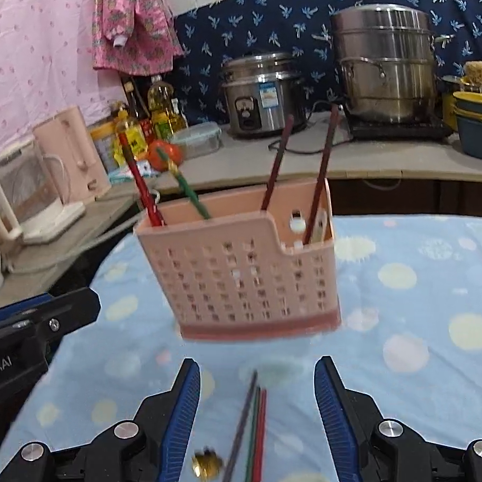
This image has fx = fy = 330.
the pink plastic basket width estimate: 176 mm
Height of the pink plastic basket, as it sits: 142 mm
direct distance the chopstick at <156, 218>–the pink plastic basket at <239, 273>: 110 mm
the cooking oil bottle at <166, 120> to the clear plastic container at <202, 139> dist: 232 mm
